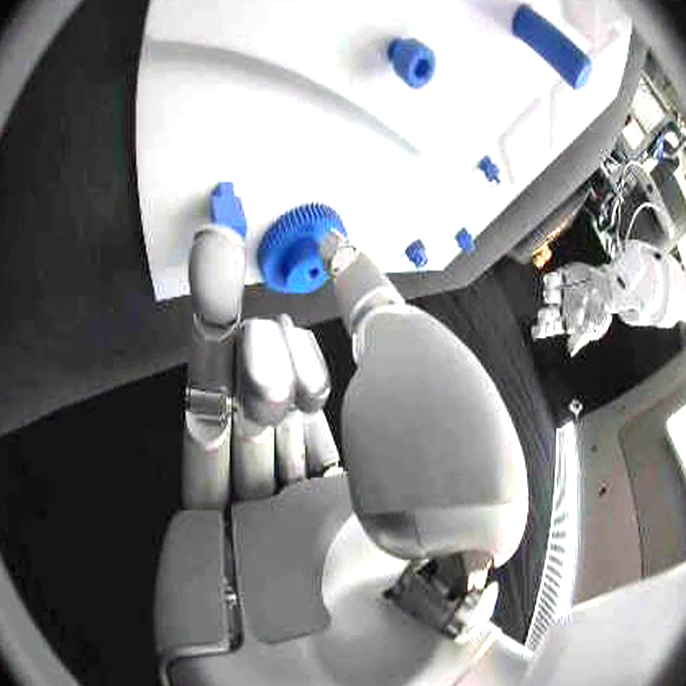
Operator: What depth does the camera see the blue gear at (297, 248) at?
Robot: 12.0 centimetres.
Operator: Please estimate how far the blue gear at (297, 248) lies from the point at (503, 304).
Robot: 254.6 centimetres.
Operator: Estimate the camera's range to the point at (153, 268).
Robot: 8.9 centimetres.
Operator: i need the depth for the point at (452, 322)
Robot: 113.7 centimetres.
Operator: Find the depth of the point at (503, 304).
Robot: 196.7 centimetres.
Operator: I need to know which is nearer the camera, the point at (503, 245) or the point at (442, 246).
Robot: The point at (442, 246).
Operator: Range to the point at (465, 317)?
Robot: 126.7 centimetres.
